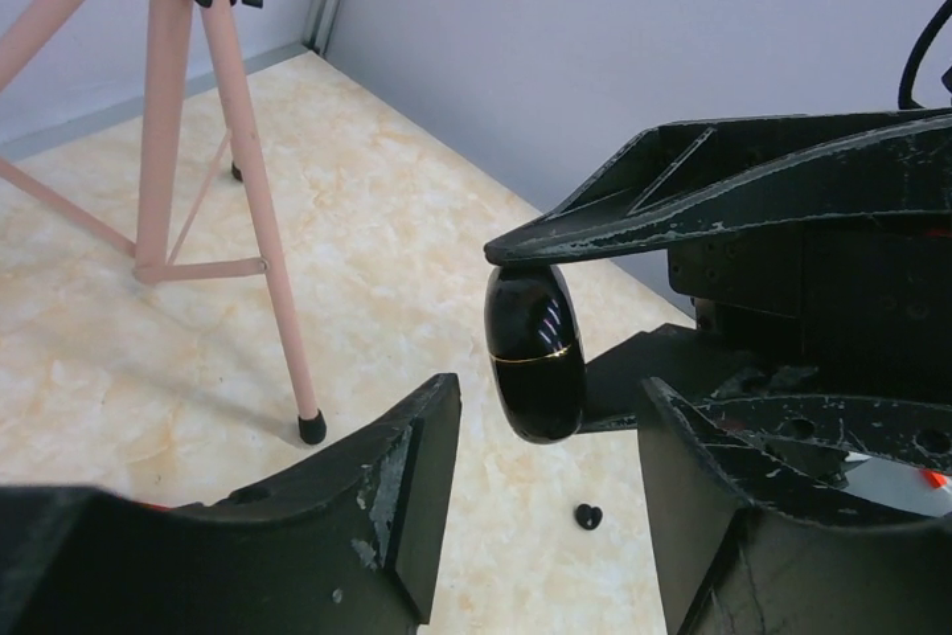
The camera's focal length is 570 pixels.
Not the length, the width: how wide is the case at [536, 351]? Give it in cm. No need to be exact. 2 cm
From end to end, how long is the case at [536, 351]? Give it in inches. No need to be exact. 2 in
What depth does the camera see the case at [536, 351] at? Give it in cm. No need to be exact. 14 cm
